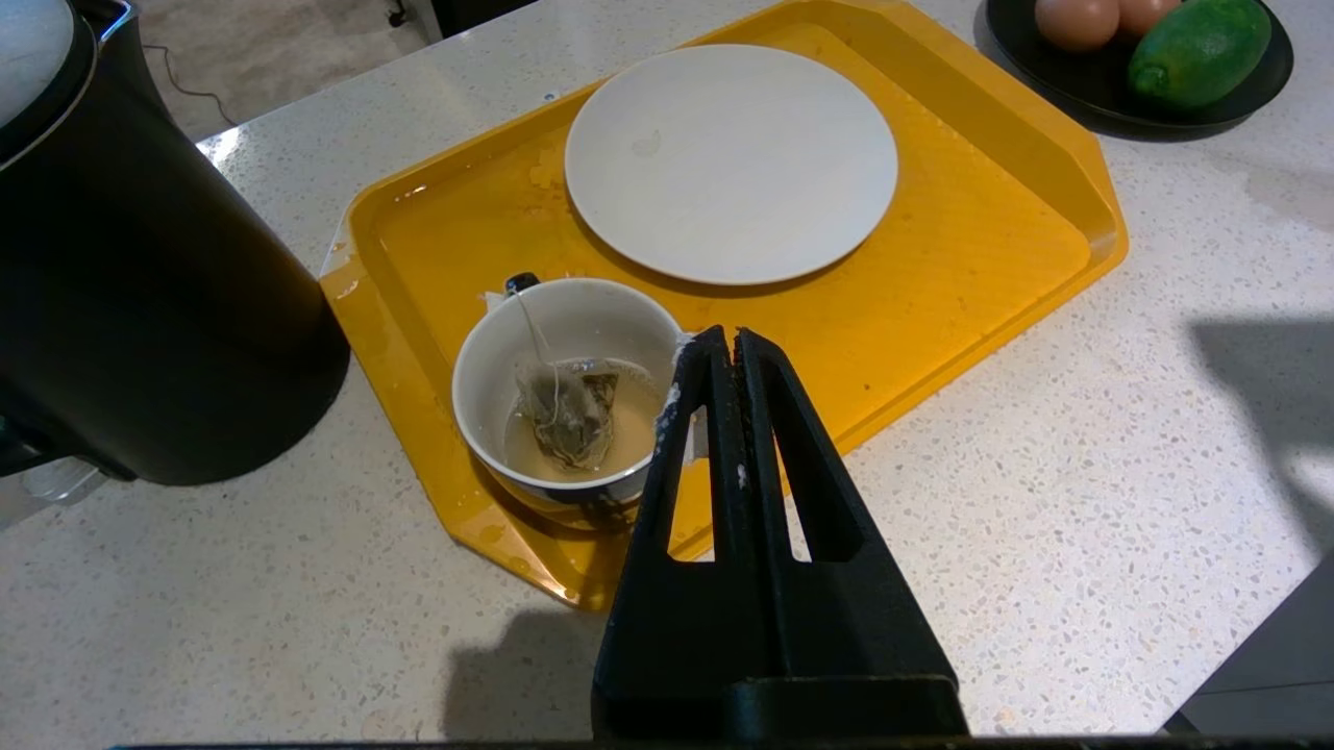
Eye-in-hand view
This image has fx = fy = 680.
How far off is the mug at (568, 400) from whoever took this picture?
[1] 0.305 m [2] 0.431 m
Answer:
1
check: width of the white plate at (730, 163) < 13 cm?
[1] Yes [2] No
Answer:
2
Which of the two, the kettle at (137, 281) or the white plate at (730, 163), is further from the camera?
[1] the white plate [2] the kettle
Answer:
1
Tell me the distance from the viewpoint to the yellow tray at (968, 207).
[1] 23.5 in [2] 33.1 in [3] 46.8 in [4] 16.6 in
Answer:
4
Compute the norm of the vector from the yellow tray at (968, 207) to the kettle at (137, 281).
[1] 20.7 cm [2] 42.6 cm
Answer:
2
